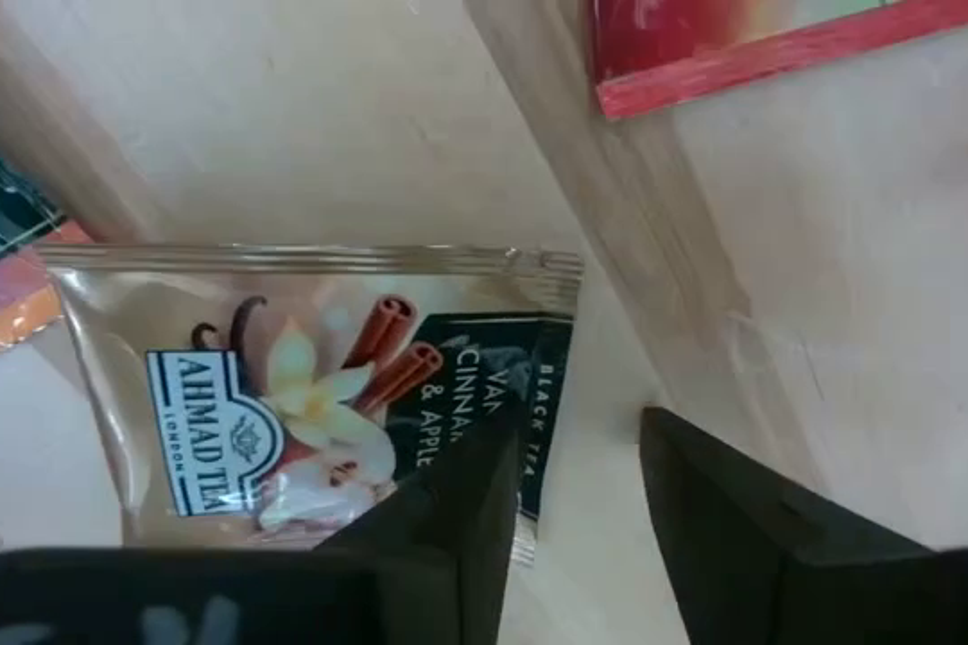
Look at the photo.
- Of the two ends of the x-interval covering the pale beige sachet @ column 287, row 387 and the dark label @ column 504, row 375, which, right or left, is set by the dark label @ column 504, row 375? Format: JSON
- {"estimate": "right"}
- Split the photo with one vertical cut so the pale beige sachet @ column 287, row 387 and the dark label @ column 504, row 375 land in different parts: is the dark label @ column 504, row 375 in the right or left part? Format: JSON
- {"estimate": "right"}
